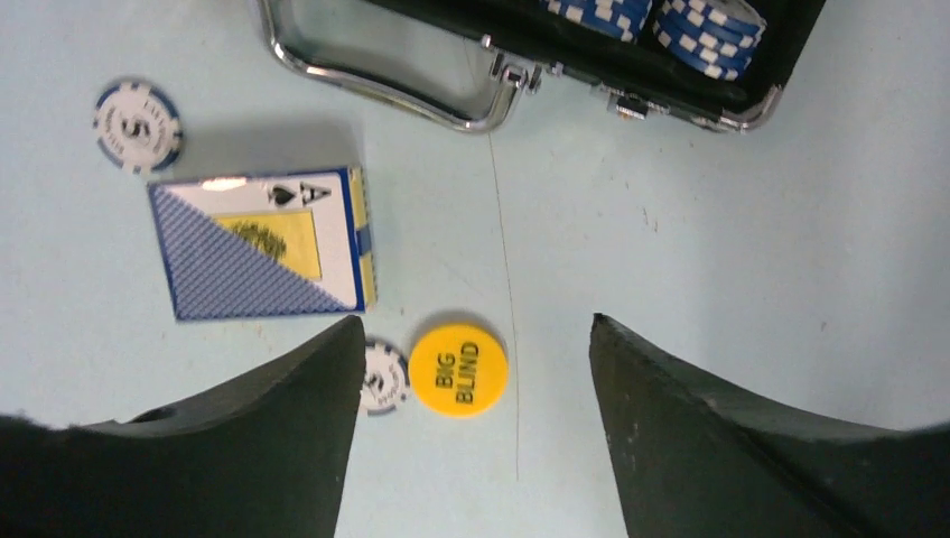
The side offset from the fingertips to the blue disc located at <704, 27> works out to 8.0 cm right.
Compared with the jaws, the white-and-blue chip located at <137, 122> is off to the left.
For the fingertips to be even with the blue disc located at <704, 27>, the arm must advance 9.2 cm.
